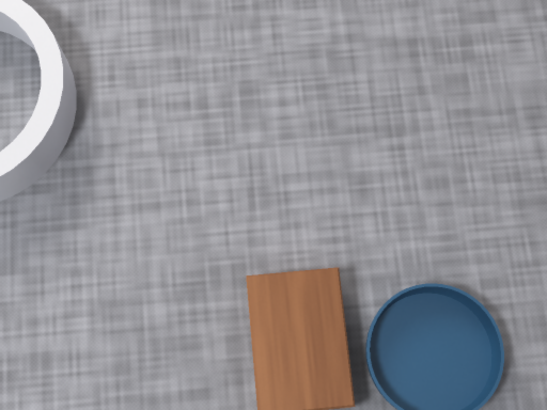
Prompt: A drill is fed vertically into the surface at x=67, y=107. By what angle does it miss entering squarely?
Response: around 90°

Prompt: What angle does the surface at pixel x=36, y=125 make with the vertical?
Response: around 90°

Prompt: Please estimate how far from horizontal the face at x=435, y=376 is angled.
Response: around 0°

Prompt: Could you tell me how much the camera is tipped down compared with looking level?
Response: around 75°

